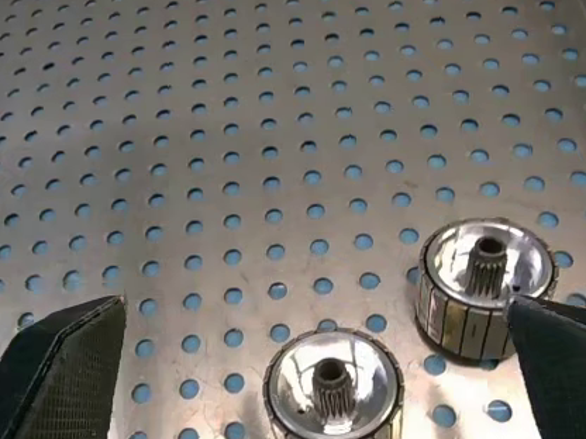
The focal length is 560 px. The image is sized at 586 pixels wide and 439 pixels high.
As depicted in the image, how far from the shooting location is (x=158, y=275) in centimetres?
20.1

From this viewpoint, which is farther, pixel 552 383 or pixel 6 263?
pixel 6 263

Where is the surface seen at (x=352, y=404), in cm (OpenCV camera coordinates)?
(1.5, 4.9, 14.3)

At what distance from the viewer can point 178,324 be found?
7.45 inches

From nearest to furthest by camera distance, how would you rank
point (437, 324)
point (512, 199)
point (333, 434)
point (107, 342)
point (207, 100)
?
point (107, 342)
point (333, 434)
point (437, 324)
point (512, 199)
point (207, 100)

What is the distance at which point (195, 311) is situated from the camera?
0.192 metres

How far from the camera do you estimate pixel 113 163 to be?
23.4 centimetres

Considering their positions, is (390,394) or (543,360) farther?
(390,394)

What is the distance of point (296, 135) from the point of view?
0.232 metres

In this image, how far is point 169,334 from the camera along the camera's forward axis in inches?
7.39

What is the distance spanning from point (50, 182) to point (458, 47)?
0.187 m

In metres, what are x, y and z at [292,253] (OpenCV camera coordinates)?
(-0.001, 0.013, 0.201)

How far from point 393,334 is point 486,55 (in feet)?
0.445

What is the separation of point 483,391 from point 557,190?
3.19 inches

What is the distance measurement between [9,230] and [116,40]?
0.116m

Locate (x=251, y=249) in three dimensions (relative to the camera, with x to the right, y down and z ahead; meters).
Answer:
(-0.016, 0.012, 0.204)

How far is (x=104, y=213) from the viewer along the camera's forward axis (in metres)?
0.220

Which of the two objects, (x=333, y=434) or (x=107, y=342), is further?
(x=333, y=434)

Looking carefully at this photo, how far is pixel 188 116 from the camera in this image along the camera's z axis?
0.245m

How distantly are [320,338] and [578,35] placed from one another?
18.3 centimetres

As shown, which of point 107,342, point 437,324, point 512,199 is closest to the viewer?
point 107,342

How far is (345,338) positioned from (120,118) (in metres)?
0.154

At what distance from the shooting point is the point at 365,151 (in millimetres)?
224
